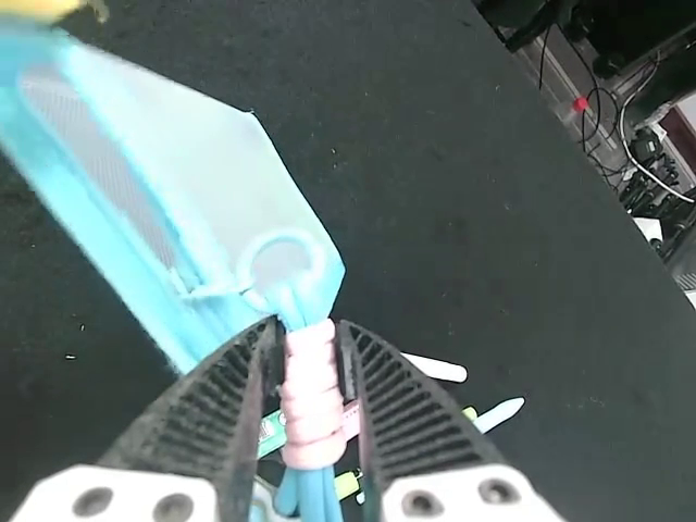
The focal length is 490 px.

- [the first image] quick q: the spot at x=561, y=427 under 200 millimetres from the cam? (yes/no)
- No
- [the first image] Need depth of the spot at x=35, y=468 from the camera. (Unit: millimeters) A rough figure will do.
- Approximately 264 millimetres
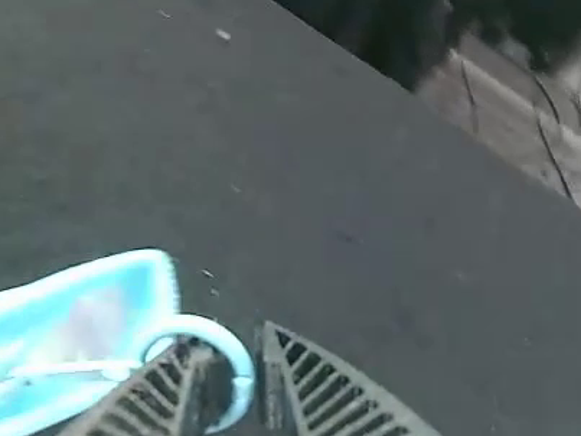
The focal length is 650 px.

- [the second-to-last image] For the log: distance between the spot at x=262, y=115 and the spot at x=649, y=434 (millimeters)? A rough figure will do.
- Approximately 395 millimetres
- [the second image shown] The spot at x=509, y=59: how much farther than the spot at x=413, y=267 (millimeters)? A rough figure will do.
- Approximately 1190 millimetres
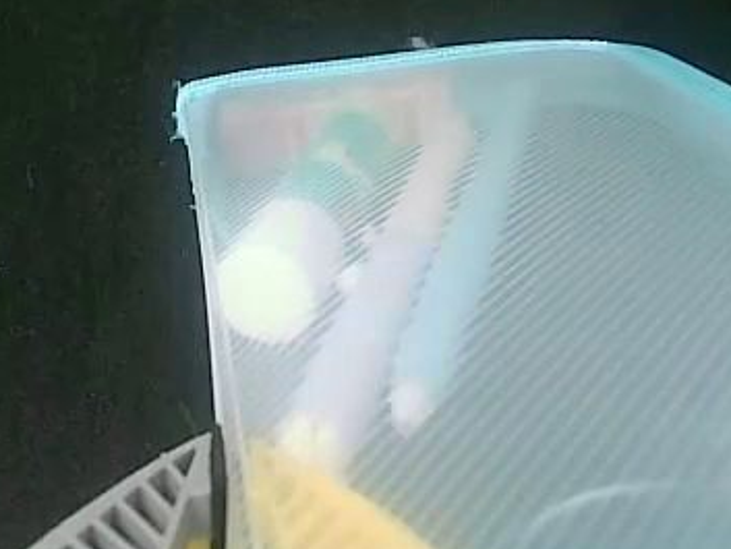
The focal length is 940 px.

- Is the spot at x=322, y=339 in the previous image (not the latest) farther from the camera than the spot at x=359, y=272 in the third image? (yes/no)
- Yes
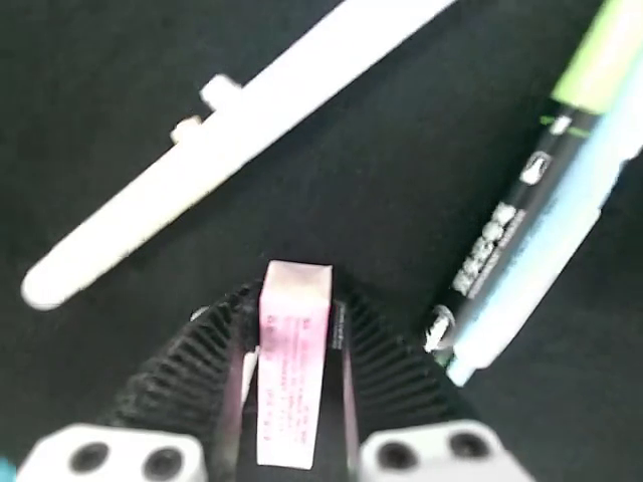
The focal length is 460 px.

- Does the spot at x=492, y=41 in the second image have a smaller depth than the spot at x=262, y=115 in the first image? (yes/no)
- No
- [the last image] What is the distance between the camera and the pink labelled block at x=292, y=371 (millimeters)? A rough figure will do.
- Approximately 123 millimetres
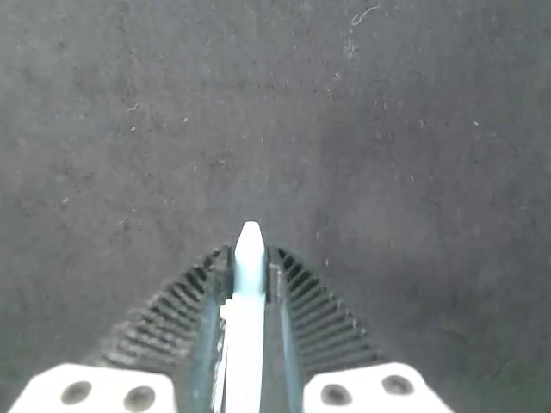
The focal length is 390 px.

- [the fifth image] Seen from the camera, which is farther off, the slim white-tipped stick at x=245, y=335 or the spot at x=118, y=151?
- The spot at x=118, y=151
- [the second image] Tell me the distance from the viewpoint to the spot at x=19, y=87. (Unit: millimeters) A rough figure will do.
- Approximately 372 millimetres
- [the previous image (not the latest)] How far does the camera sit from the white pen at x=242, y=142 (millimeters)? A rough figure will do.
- Approximately 98 millimetres
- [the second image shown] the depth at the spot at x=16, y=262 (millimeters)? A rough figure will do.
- Approximately 326 millimetres
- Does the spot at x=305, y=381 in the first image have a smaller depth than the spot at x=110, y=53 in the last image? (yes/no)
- Yes
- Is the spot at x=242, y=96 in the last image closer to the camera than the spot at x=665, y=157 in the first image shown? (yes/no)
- Yes
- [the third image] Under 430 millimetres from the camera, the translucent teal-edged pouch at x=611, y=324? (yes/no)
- Yes
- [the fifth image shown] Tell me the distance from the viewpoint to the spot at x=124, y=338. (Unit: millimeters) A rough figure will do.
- Approximately 87 millimetres
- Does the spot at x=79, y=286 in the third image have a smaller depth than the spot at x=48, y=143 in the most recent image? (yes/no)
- No
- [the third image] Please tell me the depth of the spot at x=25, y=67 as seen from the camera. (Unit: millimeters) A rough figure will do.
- Approximately 239 millimetres
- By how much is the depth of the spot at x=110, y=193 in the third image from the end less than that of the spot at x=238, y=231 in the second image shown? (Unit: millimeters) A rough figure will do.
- 123 millimetres
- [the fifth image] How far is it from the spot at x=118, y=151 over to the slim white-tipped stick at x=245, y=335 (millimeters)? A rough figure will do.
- Approximately 103 millimetres
